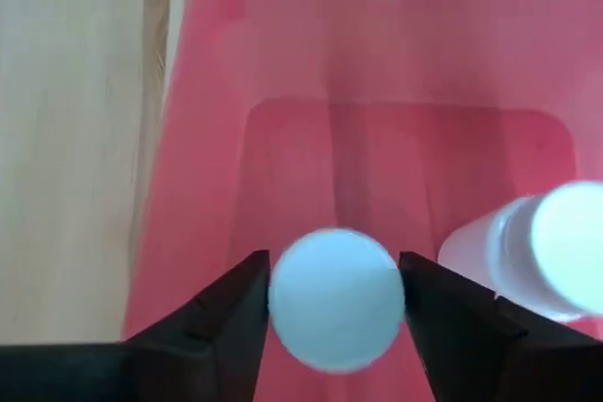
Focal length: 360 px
1. What's the minimum gripper opening that fits around the round white cap? Give it in cm. Just the number.
3.5
2. please estimate depth for the white-capped pill bottle
Give it in cm. Just the number.
9.5
3. Could you estimate how far the round white cap is from the camera? Give it in cm. Just the number.
9.5
